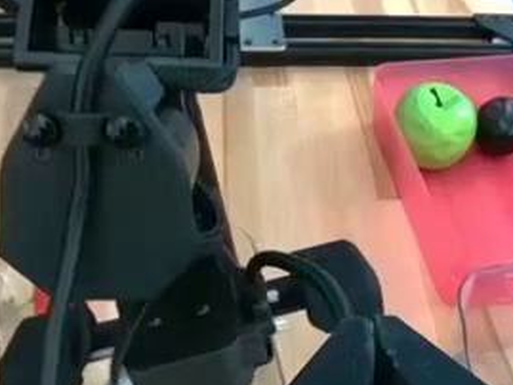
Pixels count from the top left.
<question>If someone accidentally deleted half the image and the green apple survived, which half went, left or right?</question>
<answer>left</answer>
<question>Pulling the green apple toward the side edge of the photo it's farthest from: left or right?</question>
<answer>left</answer>
